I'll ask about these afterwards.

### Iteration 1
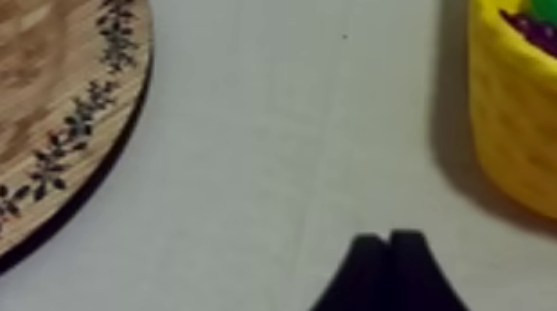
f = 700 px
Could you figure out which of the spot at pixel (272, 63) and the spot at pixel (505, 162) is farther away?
spot at pixel (272, 63)
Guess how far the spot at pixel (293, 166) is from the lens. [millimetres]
334
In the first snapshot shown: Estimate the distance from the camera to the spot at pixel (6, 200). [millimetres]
302

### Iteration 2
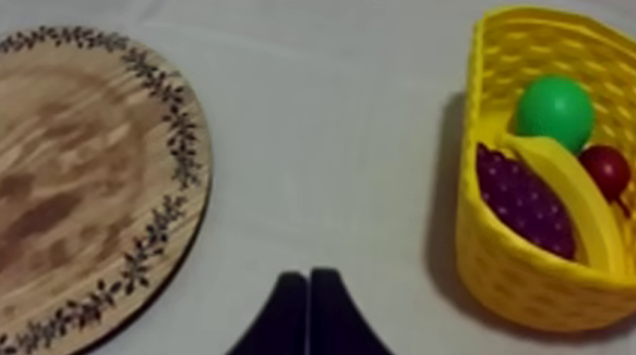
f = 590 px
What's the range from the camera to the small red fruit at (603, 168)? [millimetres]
393
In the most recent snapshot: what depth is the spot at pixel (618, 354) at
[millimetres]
348
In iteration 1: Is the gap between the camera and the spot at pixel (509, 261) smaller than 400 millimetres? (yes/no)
Yes.
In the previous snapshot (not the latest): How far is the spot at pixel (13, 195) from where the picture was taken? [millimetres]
304
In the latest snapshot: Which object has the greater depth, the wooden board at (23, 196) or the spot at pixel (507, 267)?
wooden board at (23, 196)
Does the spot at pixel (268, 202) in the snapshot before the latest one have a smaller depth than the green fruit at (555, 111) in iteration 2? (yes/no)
Yes.
